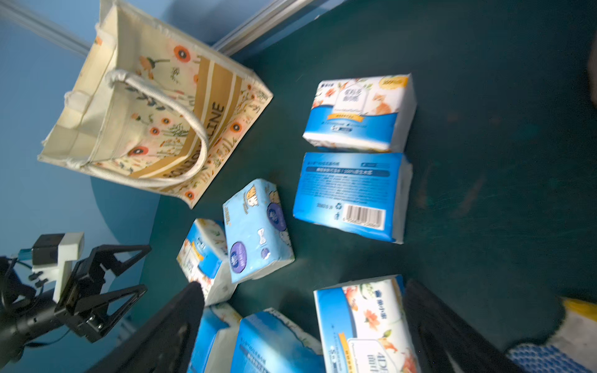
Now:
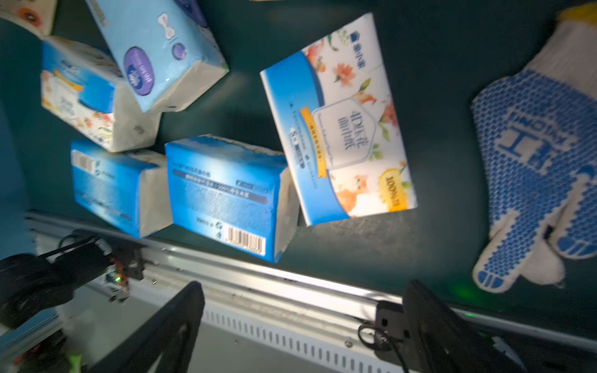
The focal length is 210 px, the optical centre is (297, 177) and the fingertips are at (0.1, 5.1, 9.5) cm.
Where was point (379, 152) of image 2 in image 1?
out of view
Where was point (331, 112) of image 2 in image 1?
[362, 346]
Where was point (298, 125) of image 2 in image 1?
[336, 345]
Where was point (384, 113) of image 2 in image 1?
[404, 364]
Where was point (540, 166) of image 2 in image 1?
out of view
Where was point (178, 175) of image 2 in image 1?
[242, 351]
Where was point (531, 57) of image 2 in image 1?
[553, 330]
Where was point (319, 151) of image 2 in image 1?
out of view
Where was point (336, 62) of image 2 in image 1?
[366, 308]
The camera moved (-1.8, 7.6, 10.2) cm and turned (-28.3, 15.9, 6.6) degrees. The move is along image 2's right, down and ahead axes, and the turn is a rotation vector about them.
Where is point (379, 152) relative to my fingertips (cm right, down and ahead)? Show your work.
Match in image 1: out of view, so can't triangulate
Depth ≈ 15.1 cm
Right of the camera = (x - centre x) * depth / focal length = (379 - 297) * 15.1 / 210 = 5.9 cm
Down from the camera = (y - centre y) * depth / focal length = (152 - 177) * 15.1 / 210 = -1.8 cm
From the fingertips = (right, down, depth) - fingertips = (5.9, -1.8, 15.1) - (0.1, 5.1, 9.5) = (5.8, -6.9, 5.6) cm
Between the fingers? no
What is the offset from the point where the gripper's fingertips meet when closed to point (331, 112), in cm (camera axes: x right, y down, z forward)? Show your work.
Match in image 1: (362, 346)
Lens distortion: small, but non-square pixels can throw off triangulation
Depth ≈ 15.6 cm
Right of the camera ≈ 2.5 cm
Down from the camera ≈ -4.5 cm
From the fingertips = (right, down, depth) - fingertips = (2.5, -4.5, 15.6) - (0.1, 5.1, 9.5) = (2.4, -9.6, 6.1) cm
Between the fingers? no
